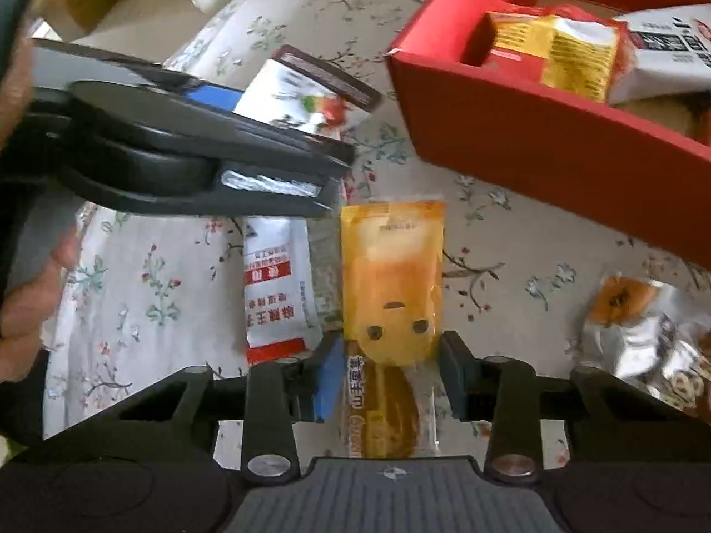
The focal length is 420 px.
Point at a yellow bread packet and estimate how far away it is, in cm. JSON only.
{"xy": [393, 243], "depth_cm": 12.7}
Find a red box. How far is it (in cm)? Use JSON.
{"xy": [628, 173], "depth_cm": 13.1}
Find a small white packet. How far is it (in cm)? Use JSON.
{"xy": [684, 48], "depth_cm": 16.4}
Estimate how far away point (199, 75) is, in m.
0.28
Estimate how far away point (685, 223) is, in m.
0.13
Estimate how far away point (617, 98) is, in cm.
17.9
